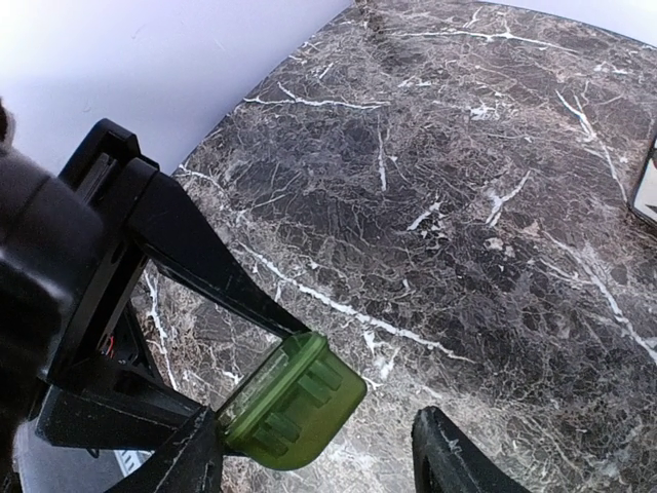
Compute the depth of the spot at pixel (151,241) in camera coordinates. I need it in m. 0.092
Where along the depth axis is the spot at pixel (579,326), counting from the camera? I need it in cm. 20.6
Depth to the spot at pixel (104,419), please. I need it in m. 0.079
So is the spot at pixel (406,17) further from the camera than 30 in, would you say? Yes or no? No
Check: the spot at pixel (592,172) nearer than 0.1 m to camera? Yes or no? No
